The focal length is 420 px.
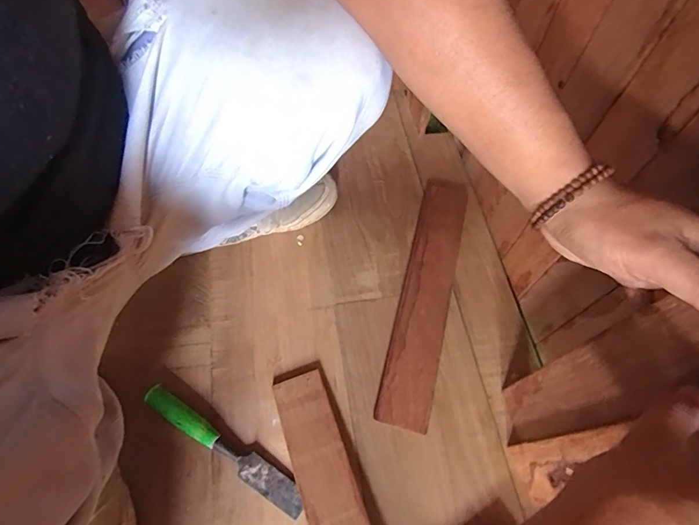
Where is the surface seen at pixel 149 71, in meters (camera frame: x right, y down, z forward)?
(-0.145, -0.138, 0.294)

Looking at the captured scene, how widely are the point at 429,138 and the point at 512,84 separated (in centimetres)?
51.1

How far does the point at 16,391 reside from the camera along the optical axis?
0.704ft

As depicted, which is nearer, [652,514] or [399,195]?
[652,514]

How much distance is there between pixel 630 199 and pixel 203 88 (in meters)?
0.285

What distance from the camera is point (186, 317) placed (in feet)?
1.942

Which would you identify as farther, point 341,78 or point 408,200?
point 408,200

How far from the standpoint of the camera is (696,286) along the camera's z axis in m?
0.226

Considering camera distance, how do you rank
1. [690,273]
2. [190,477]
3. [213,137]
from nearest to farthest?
1. [690,273]
2. [213,137]
3. [190,477]

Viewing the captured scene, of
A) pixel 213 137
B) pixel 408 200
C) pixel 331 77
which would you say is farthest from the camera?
pixel 408 200

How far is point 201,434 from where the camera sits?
1.633ft

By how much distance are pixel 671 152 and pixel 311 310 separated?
17.06 inches

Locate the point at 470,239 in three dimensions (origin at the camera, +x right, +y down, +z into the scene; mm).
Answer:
(188, -36, 663)

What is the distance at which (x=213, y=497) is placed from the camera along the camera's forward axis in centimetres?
48.9

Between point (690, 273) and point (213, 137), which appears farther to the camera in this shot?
point (213, 137)

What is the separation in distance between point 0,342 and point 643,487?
13.46 inches

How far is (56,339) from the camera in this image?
271 millimetres

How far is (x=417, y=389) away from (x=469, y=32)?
0.418m

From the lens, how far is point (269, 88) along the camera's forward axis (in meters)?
0.281

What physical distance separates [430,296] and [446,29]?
40.7cm

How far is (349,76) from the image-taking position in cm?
28.0

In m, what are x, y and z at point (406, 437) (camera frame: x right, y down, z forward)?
(0.070, 0.218, 0.530)

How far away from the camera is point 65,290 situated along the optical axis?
26.6 centimetres
